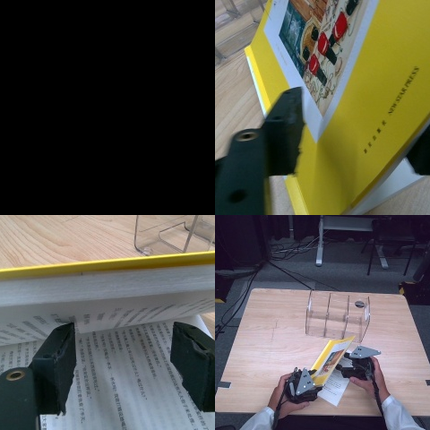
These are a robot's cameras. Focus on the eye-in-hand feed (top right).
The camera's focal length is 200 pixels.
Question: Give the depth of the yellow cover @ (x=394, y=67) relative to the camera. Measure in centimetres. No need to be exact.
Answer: 7 centimetres

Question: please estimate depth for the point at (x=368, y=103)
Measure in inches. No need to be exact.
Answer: 3 inches

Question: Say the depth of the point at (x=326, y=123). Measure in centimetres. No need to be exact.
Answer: 11 centimetres

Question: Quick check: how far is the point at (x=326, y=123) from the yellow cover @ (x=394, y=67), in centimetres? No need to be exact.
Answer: 5 centimetres

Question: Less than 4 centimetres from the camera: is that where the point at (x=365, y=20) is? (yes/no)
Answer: no

